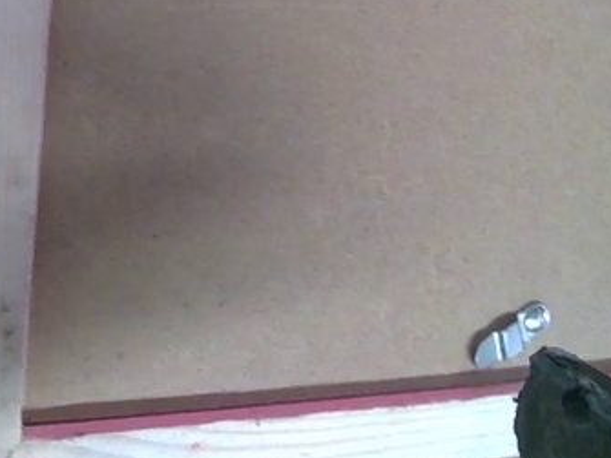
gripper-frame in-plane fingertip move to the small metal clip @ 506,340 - 7.1 cm right and 4.5 cm down.
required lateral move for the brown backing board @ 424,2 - Right.
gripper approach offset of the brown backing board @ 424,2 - 9.1 cm.
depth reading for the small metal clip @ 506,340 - 17.2 cm.
